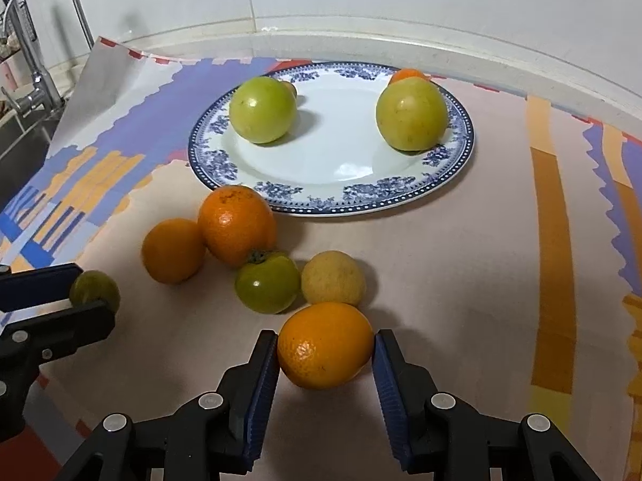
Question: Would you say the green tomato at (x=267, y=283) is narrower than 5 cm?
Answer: Yes.

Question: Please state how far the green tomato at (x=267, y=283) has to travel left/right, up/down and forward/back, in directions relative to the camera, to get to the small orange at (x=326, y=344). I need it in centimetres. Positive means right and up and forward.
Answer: +2.5, -1.7, -3.4

